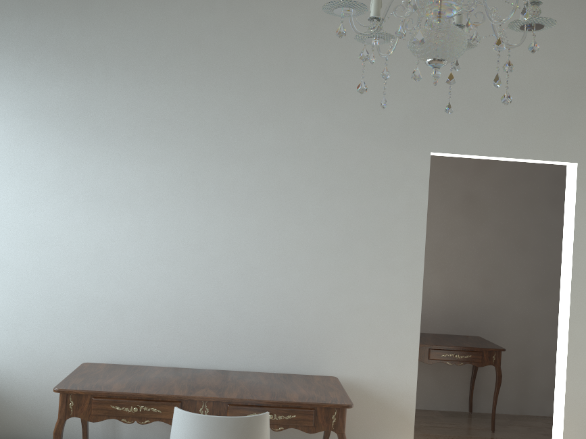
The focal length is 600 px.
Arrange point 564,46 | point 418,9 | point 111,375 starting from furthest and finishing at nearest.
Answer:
point 564,46 > point 111,375 > point 418,9

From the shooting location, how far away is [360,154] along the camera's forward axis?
11.7 feet

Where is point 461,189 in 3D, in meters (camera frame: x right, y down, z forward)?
(1.47, -0.26, 5.29)

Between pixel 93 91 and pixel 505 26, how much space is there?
2.50m

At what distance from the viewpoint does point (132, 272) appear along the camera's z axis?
11.4ft

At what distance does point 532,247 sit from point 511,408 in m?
1.41

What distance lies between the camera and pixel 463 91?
143 inches

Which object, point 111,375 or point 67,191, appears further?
point 67,191

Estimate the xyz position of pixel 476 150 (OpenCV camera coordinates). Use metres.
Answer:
(1.10, -0.41, 3.63)

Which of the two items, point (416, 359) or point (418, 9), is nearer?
point (418, 9)

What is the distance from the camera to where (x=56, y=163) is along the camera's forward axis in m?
3.43

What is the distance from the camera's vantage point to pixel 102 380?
3.01m

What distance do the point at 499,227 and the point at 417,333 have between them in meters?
2.11

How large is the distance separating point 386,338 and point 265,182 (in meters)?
1.16

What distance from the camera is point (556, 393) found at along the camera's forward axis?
3756 mm

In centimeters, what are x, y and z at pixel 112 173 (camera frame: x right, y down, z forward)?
(-105, -27, 345)

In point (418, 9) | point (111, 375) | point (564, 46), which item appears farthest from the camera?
point (564, 46)

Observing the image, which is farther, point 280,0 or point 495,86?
point 280,0

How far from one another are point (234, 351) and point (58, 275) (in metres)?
1.11

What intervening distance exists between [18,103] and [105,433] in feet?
6.47

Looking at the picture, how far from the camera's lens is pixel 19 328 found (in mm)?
3409

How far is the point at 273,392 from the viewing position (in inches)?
120

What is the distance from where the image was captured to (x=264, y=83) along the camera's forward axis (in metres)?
3.53
